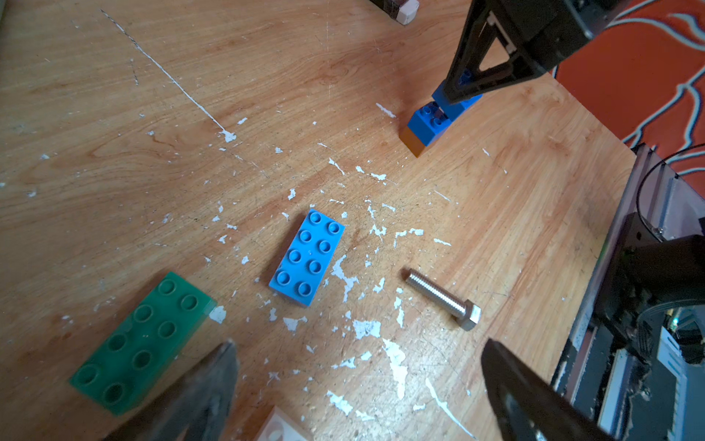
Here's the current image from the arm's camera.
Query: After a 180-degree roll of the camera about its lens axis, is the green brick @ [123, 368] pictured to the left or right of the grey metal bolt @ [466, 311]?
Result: right
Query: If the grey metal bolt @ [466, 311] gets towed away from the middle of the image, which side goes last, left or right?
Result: left
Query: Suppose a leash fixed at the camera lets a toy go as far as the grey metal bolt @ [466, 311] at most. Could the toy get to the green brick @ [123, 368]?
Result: yes
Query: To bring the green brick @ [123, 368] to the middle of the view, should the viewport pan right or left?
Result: left
